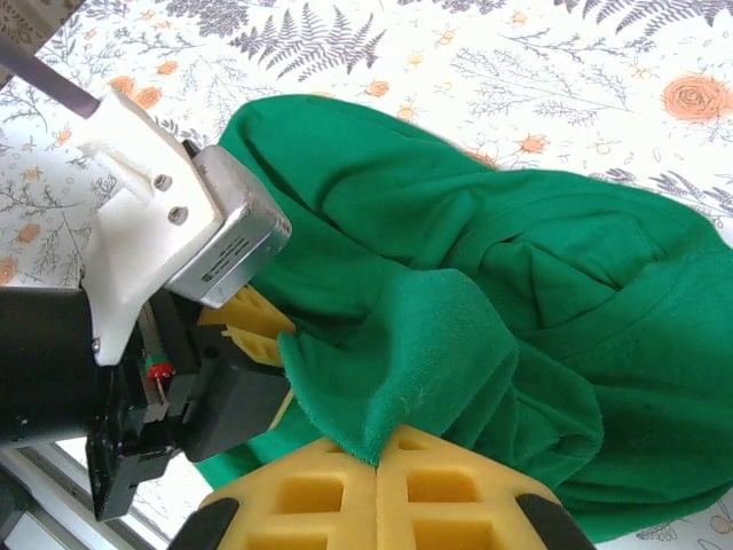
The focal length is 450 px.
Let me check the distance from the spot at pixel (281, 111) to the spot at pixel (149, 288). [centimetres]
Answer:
Close to 20.9 centimetres.
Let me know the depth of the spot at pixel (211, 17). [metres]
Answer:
It's 0.460 metres away.
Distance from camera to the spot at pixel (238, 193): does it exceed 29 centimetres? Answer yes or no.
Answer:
no
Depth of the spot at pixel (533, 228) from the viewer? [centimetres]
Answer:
Somewhere near 27.2 centimetres.
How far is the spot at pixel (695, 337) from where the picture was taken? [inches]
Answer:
It's about 9.0 inches away.
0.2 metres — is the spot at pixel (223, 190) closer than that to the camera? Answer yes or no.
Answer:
yes
